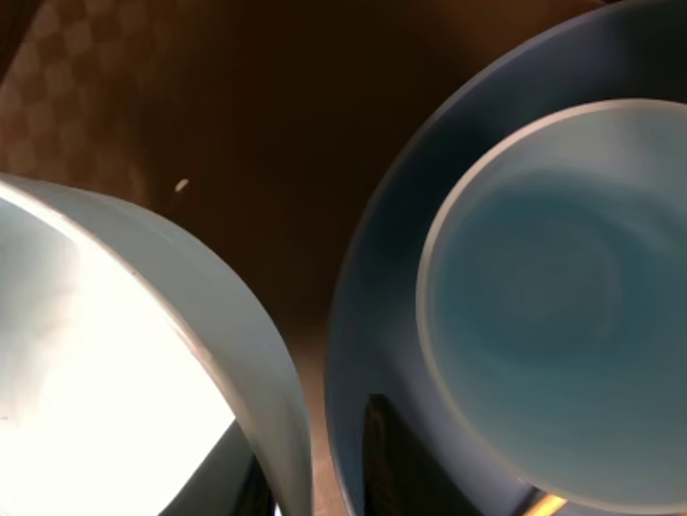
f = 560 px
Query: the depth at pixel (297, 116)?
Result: It's about 20.3 cm away.
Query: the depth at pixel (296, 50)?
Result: It's about 20.3 cm away.
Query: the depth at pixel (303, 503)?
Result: It's about 8.0 cm away.
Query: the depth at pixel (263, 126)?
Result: It's about 20.4 cm away.
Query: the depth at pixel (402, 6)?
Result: It's about 19.9 cm away.
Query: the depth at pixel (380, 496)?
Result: It's about 7.7 cm away.
